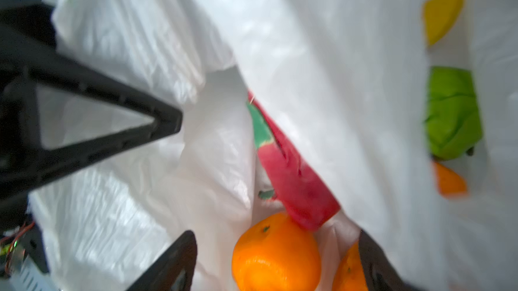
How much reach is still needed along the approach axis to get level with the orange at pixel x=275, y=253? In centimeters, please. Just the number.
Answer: 3
